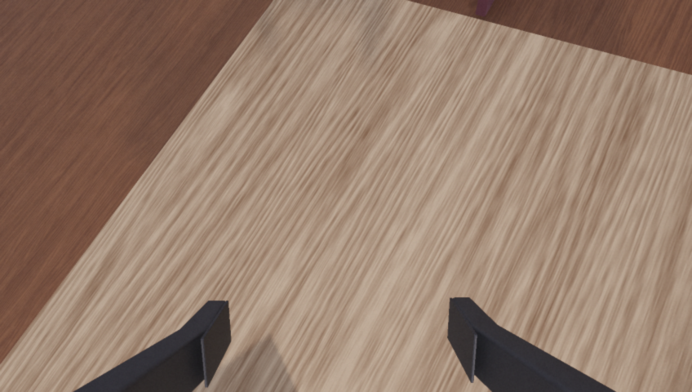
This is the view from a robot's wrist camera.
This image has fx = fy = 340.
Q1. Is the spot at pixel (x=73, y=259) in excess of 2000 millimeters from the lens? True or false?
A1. false

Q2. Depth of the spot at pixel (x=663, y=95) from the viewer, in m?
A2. Approximately 0.247 meters.

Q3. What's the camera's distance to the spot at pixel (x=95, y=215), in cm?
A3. That's 121.8 centimeters.

